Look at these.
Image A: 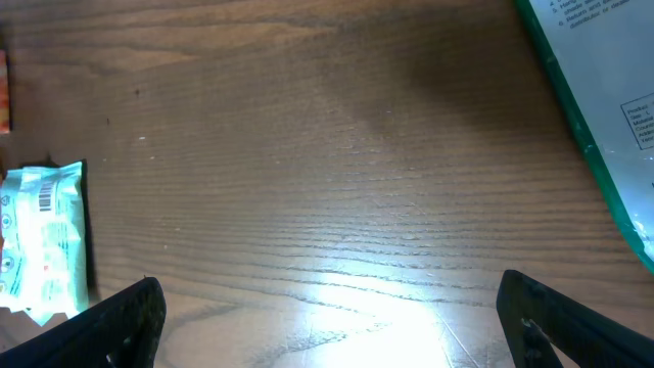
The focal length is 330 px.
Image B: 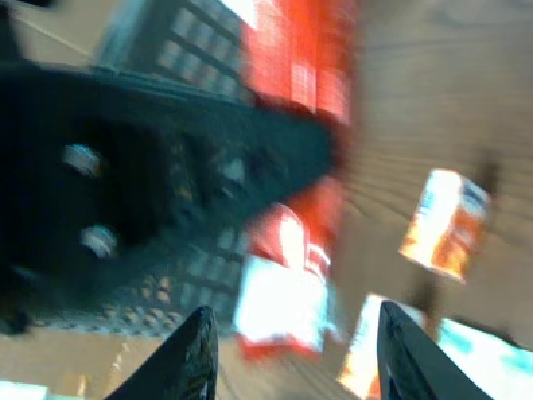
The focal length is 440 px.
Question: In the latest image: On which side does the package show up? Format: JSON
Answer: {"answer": "right"}

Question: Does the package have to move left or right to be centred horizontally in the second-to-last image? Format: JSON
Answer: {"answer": "right"}

